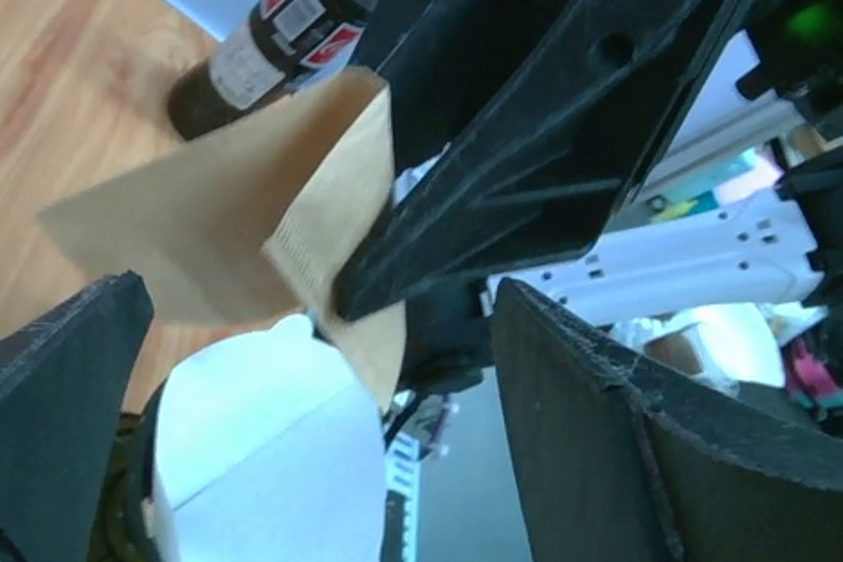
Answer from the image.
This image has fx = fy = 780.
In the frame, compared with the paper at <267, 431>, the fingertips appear higher.
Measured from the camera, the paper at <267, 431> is 0.28 m away.
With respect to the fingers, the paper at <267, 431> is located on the left.
